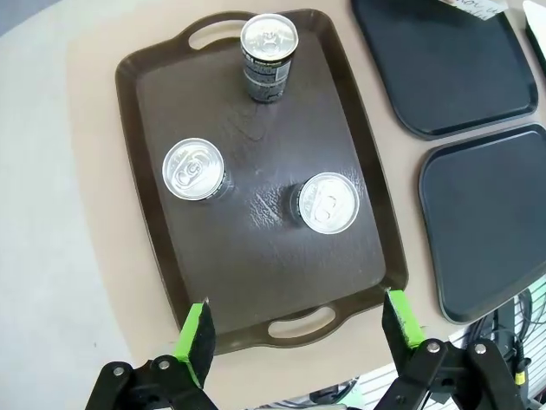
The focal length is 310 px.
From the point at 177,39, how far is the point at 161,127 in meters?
0.12

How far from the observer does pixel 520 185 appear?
0.40 m

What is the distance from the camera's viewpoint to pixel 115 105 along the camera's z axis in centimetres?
36.4

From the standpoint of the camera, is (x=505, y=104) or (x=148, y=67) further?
(x=505, y=104)

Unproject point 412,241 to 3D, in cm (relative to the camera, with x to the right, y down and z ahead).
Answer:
(18.6, 4.8, 39.1)

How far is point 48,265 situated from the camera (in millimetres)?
358

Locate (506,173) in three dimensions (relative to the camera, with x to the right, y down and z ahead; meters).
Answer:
(0.370, -0.051, 0.400)

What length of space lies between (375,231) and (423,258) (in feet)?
0.28

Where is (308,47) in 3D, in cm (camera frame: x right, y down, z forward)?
(4.7, -20.8, 37.8)

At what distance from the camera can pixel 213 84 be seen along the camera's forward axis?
37.1cm

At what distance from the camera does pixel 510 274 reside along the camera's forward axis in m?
0.40

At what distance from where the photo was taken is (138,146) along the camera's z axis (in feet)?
1.16

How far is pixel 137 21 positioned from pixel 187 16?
0.07 metres

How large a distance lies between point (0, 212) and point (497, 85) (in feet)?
2.69

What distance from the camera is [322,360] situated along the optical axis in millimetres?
382

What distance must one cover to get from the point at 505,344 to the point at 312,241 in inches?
24.32

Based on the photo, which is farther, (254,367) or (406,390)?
(254,367)

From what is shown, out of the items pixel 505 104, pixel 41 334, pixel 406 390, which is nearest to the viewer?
pixel 406 390

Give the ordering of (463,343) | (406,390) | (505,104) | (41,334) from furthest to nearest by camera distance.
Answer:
(463,343) → (505,104) → (41,334) → (406,390)

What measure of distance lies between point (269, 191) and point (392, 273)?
0.622 feet

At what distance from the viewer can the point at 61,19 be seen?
1.175 ft

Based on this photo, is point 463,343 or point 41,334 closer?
point 41,334

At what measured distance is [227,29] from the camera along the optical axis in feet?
1.19
